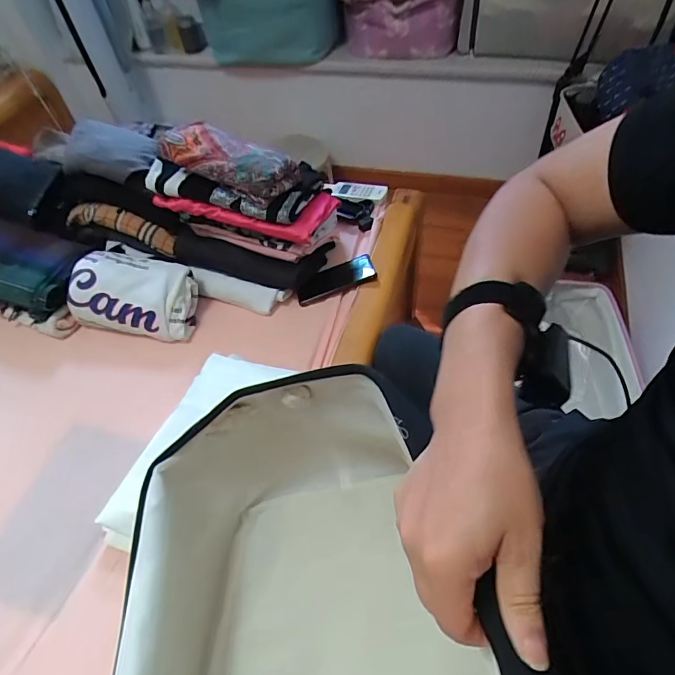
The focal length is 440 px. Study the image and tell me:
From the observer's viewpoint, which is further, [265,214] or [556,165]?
[265,214]

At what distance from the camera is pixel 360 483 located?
57.3 centimetres

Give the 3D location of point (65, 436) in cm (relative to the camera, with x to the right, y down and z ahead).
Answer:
(-47.4, 17.3, 77.2)

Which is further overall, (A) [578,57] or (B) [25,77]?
(B) [25,77]

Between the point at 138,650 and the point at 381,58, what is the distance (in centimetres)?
168.4

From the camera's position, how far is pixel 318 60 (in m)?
1.456

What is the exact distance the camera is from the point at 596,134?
1.131 ft

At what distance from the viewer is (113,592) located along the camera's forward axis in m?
0.597

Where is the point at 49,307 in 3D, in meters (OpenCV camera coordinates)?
(-0.557, -0.058, 0.856)

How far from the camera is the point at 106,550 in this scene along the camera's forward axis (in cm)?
62.8

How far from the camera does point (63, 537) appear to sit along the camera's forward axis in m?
0.665

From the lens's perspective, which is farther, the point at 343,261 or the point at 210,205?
the point at 343,261

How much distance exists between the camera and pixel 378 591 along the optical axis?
507 millimetres

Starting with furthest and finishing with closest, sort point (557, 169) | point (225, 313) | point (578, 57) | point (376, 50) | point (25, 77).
point (25, 77) > point (376, 50) > point (578, 57) > point (225, 313) > point (557, 169)

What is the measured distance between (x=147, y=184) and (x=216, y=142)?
0.554 ft

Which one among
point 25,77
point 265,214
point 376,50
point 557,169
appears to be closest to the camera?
point 557,169

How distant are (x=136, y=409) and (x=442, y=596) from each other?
64.1cm

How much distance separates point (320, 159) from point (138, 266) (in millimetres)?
1161

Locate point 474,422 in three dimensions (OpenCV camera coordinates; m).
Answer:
(0.084, 0.052, 0.270)

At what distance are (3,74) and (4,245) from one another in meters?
1.263

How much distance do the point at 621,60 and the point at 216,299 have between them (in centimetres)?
111.0

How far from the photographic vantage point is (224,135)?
791 millimetres

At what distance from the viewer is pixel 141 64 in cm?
160.1
